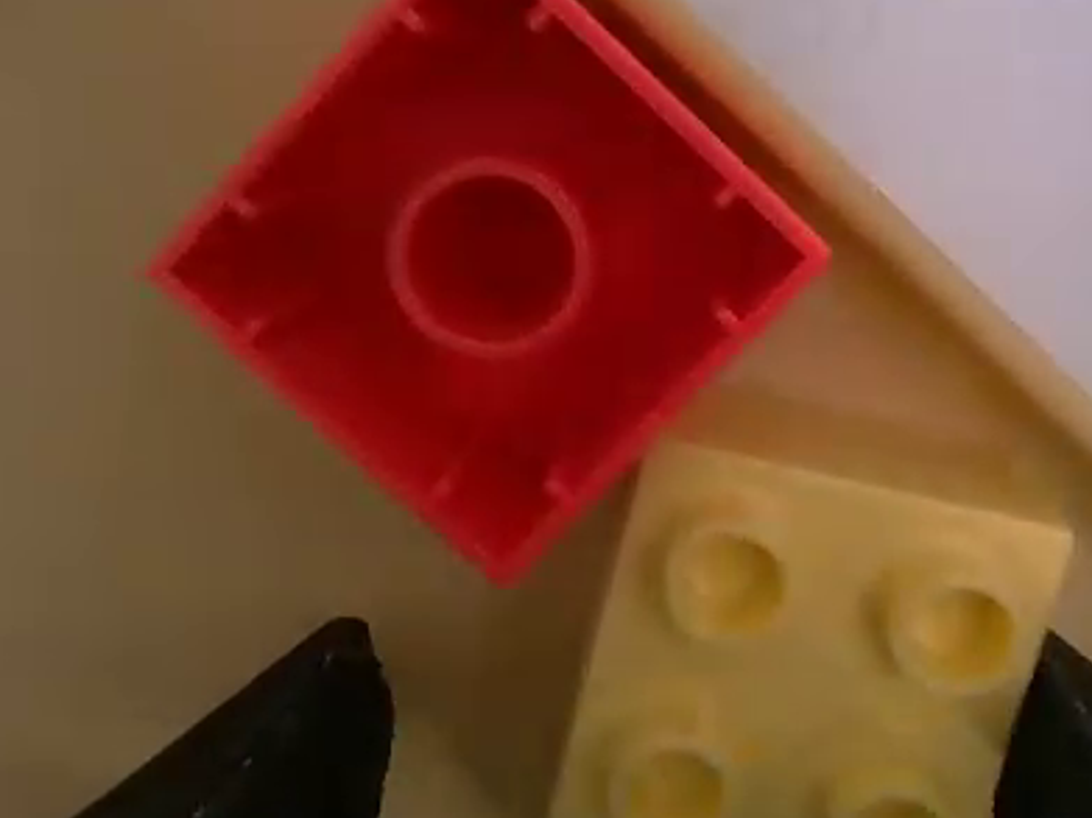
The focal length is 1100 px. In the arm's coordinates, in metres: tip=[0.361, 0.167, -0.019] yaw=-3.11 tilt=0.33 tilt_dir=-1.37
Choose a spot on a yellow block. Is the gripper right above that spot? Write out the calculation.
Yellow block: at (811, 696)
Spot straight below the gripper: (683, 682)
Error right in the image ≈ 0.010 m
Error up in the image ≈ 0.009 m
Image right, in the arm's axes = (cos(yaw), sin(yaw)) = (cos(-3.11), sin(-3.11)) = (-1.000, -0.032)
Image up, in the arm's axes = (-sin(yaw), cos(yaw)) = (0.032, -1.000)
Move = error right × image right + error up × image up = 0.010 × (-1.000, -0.032) + 0.009 × (0.032, -1.000) = (-0.010, -0.009) m
Goal = tip + move = (0.361, 0.167) + (-0.010, -0.009) = (0.351, 0.158) m
Distance to move = √((-0.010)² + (-0.009)²) = 0.013 m
Lined up (within 0.02 m)? 0.013 < 0.02, so yes
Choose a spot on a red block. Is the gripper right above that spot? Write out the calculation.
Red block: at (490, 255)
Spot straight below the gripper: (683, 682)
Error right in the image ≈ -0.013 m
Error up in the image ≈ 0.038 m
Image right, in the arm's axes = (cos(yaw), sin(yaw)) = (cos(-3.11), sin(-3.11)) = (-1.000, -0.032)
Image up, in the arm's axes = (-sin(yaw), cos(yaw)) = (0.032, -1.000)
Move = error right × image right + error up × image up = -0.013 × (-1.000, -0.032) + 0.038 × (0.032, -1.000) = (0.014, -0.038) m
Goal = tip + move = (0.361, 0.167) + (0.014, -0.038) = (0.375, 0.129) m
Distance to move = √(0.014² + (-0.038)²) = 0.040 m
Lined up (within 0.02 m)? 0.040 ≥ 0.02, so no
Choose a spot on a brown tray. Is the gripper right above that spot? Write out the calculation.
Brown tray: at (96, 445)
Spot straight below the gripper: (683, 682)
Error right in the image ≈ -0.051 m
Error up in the image ≈ 0.021 m
Image right, in the arm's axes = (cos(yaw), sin(yaw)) = (cos(-3.11), sin(-3.11)) = (-1.000, -0.032)
Image up, in the arm's axes = (-sin(yaw), cos(yaw)) = (0.032, -1.000)
Move = error right × image right + error up × image up = -0.051 × (-1.000, -0.032) + 0.021 × (0.032, -1.000) = (0.052, -0.019) m
Goal = tip + move = (0.361, 0.167) + (0.052, -0.019) = (0.413, 0.148) m
Distance to move = √(0.052² + (-0.019)²) = 0.055 m
Lined up (within 0.02 m)? 0.055 ≥ 0.02, so no
